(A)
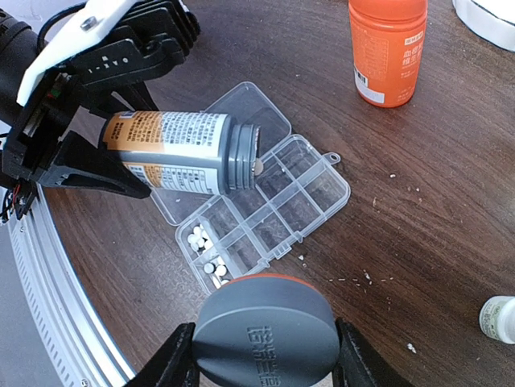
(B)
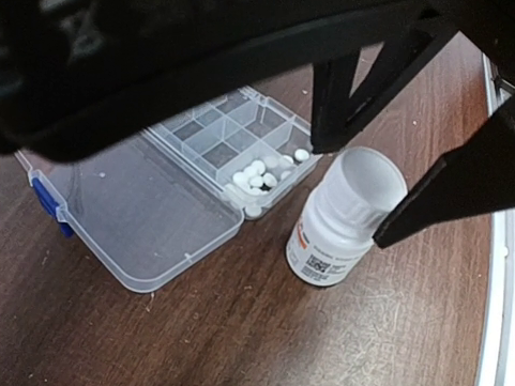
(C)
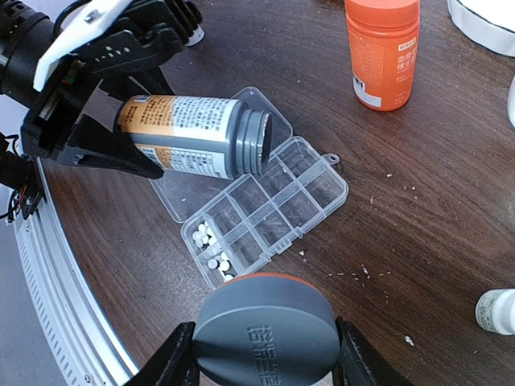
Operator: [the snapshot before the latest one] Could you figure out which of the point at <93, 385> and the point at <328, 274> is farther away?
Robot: The point at <328, 274> lies farther out.
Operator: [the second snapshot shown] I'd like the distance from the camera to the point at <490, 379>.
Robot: 13.9 centimetres from the camera.
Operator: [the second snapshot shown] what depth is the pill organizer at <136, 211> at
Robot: Somewhere near 17.1 centimetres.
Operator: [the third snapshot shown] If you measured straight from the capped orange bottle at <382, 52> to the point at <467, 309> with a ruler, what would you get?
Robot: Best guess: 18.8 centimetres.
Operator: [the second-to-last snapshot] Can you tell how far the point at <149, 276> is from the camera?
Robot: Its depth is about 15.2 centimetres.
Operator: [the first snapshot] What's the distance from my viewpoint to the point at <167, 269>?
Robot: About 22.1 centimetres from the camera.
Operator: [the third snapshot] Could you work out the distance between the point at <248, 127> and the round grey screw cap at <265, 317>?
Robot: I'd say 11.1 centimetres.
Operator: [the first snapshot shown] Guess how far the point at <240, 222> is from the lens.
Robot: Approximately 20.4 centimetres.
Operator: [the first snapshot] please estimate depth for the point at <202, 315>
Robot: Its depth is about 8.0 centimetres.
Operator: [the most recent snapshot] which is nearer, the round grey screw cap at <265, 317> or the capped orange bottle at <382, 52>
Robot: Going with the round grey screw cap.
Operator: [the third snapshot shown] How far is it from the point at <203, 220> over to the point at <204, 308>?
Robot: About 14.8 centimetres, straight-line.
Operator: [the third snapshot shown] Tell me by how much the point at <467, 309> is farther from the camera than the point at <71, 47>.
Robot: I'd say 5.7 centimetres.
